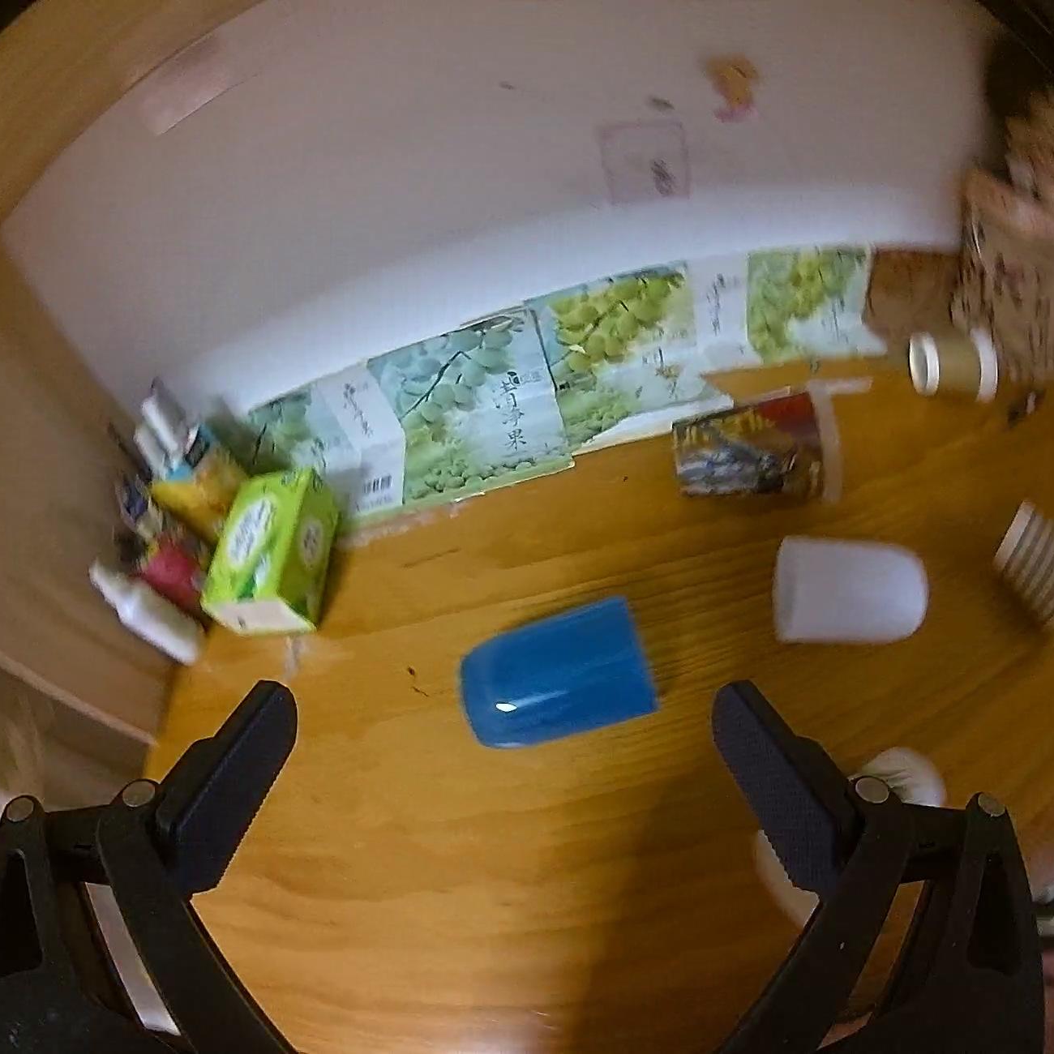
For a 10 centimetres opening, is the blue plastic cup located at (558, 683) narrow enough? yes
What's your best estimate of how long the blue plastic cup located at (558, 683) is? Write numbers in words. ten centimetres
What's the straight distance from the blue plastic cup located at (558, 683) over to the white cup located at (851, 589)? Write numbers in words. seventeen centimetres
